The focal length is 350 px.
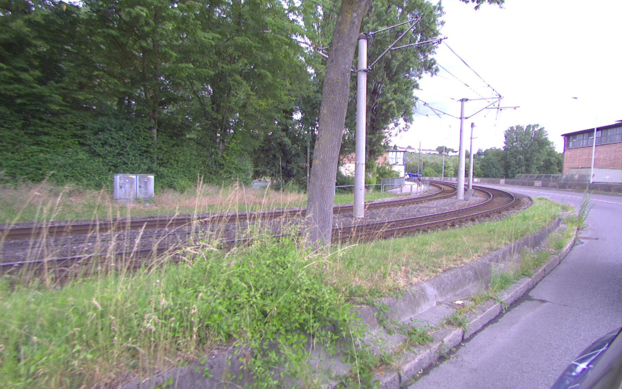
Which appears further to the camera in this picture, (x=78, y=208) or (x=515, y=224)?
(x=78, y=208)

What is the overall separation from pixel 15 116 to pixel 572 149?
237ft

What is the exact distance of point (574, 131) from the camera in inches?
2352

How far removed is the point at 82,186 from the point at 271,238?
34.6 feet

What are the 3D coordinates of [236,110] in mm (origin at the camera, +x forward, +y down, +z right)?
(19495, -4489, -4159)

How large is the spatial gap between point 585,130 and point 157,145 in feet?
214

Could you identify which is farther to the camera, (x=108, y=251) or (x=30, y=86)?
(x=30, y=86)

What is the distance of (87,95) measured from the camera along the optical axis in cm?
1405

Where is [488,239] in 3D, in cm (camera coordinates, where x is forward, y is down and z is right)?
(705, 84, 345)

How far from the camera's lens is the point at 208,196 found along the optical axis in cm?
1651

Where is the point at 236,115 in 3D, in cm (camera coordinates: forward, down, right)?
(1948, -426, -416)

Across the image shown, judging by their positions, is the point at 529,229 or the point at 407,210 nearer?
the point at 529,229

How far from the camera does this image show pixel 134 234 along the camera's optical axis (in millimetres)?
8022

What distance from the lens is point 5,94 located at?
1379 cm

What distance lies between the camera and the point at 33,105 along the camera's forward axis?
505 inches

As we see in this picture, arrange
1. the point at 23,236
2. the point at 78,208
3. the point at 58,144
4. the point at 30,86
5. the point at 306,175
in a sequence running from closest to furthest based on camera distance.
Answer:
the point at 23,236
the point at 78,208
the point at 30,86
the point at 58,144
the point at 306,175

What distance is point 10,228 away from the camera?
868 centimetres

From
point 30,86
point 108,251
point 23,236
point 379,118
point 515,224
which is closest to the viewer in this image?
point 108,251

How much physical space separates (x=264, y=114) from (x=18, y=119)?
10992 mm

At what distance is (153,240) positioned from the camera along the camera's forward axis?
7.71 meters

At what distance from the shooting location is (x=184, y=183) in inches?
698

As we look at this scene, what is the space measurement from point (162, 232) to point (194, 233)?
78cm

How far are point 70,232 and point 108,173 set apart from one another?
8.00 metres
